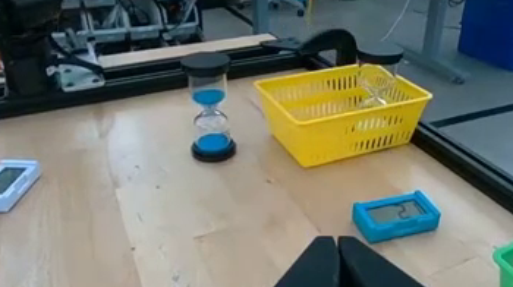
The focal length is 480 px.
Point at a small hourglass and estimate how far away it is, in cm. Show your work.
Pixel: (205, 66)
Endpoints: (204, 52), (212, 162)
Size in the image = √((212 - 204)² + (162 - 52)²) = 110 px
Actual size ≈ 10.6 cm
Depth = focal length × actual size / size in the image = 480 × 10.6 / 110 = 46.3 cm
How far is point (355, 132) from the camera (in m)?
0.462
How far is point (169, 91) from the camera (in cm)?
63.0
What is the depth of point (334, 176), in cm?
45.4
